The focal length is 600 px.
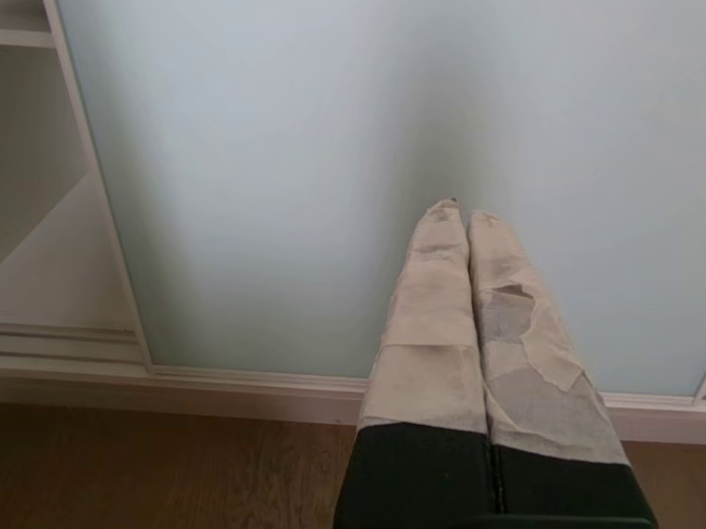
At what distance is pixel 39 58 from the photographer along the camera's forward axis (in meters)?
1.11

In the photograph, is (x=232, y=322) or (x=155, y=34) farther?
(x=232, y=322)

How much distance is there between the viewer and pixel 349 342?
2.690 feet

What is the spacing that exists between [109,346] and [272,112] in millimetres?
492

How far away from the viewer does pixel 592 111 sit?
0.58 metres

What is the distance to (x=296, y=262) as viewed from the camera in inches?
29.26

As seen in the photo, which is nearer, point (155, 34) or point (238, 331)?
point (155, 34)

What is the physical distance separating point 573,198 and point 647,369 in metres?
0.31

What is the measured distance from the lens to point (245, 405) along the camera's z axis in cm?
89.7

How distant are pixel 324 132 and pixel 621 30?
1.002 ft

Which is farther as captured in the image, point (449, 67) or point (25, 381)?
point (25, 381)

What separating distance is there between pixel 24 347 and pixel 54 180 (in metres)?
0.39

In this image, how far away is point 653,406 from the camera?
2.675ft

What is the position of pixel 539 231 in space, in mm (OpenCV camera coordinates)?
(215, -38, 676)

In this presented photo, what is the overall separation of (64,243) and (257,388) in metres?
0.49

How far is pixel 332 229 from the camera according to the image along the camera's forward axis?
70.8cm

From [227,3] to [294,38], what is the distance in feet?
0.22

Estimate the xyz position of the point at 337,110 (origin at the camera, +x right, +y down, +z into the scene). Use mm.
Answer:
(-15, -158, 619)

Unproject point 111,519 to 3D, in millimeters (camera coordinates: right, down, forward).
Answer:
(-306, 324, 793)

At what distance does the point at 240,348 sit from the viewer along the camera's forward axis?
0.85m

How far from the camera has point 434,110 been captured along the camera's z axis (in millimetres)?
606
